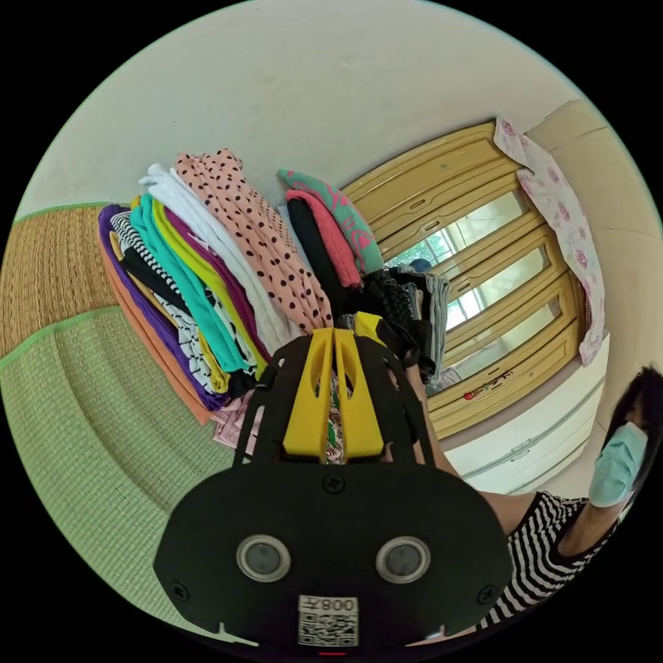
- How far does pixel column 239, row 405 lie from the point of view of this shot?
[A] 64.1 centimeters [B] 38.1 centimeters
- [B] 38.1 centimeters
